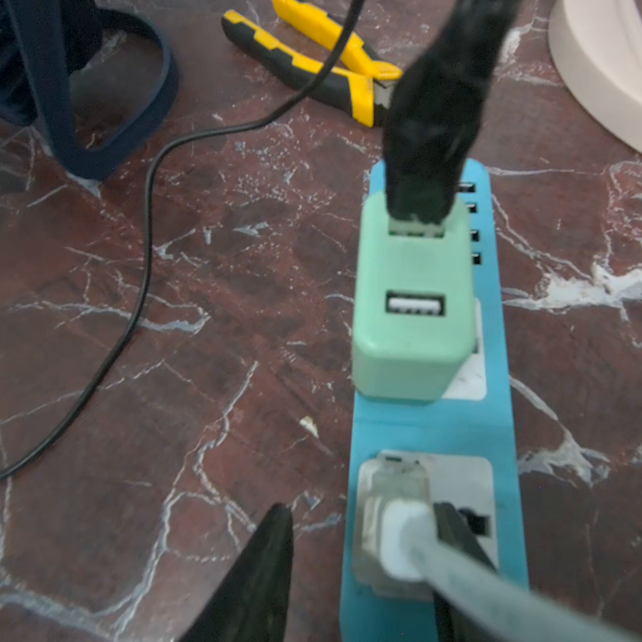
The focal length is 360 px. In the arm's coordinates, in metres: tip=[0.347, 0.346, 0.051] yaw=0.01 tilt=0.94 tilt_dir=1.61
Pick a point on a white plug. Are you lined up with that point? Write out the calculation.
White plug: at (396, 534)
Spot straight below the gripper: (360, 521)
Offset right in the image ≈ 0.008 m
Offset up in the image ≈ -0.002 m
Image right, in the arm's axes = (cos(yaw), sin(yaw)) = (cos(0.01), sin(0.01)) = (1.000, 0.010)
Image up, in the arm's axes = (-sin(yaw), cos(yaw)) = (-0.010, 1.000)
Move = offset right × image right + offset up × image up = 0.008 × (1.000, 0.010) + (-0.002) × (-0.010, 1.000) = (0.008, -0.002) m
Target = tip + move = (0.347, 0.346) + (0.008, -0.002) = (0.355, 0.344) m
Length of the move = √(0.008² + (-0.002)²) = 0.008 m
Lined up (within 0.02 m)? 0.008 < 0.02, so yes
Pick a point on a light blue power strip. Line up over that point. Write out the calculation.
Light blue power strip: at (432, 428)
Spot straight below the gripper: (360, 521)
Offset right in the image ≈ 0.021 m
Offset up in the image ≈ 0.023 m
Image right, in the arm's axes = (cos(yaw), sin(yaw)) = (cos(0.01), sin(0.01)) = (1.000, 0.010)
Image up, in the arm's axes = (-sin(yaw), cos(yaw)) = (-0.010, 1.000)
Move = offset right × image right + offset up × image up = 0.021 × (1.000, 0.010) + 0.023 × (-0.010, 1.000) = (0.021, 0.023) m
Target = tip + move = (0.347, 0.346) + (0.021, 0.023) = (0.368, 0.369) m
Length of the move = √(0.021² + 0.023²) = 0.031 m
Lined up before the move (within 0.02 m)? 0.031 ≥ 0.02, so no
